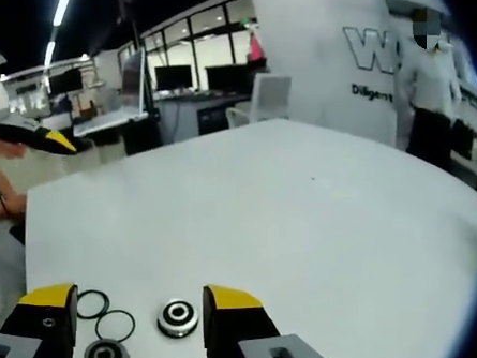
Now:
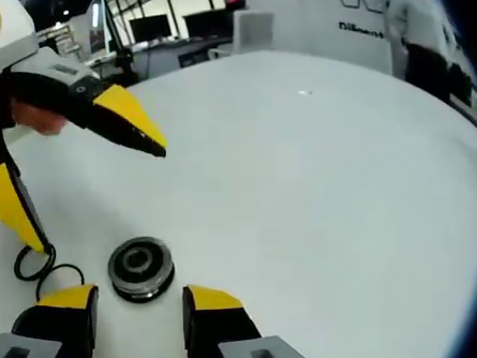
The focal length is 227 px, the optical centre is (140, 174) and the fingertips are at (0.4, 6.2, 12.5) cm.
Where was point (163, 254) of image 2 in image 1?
[193, 309]
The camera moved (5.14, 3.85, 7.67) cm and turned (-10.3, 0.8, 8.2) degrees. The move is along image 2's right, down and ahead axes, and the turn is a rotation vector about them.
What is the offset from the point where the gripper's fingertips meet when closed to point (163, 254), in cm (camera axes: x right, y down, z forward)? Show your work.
In image 1: (193, 309)
Lens distortion: too large to triangulate
Depth: about 13.3 cm
Right of the camera: about 1.4 cm
Down from the camera: about 4.9 cm
From the fingertips = (right, down, depth) - fingertips = (1.4, 4.9, 13.3) - (0.4, 6.2, 12.5) = (1.0, -1.3, 0.8) cm
If I closed now, would that point be between the fingertips? maybe
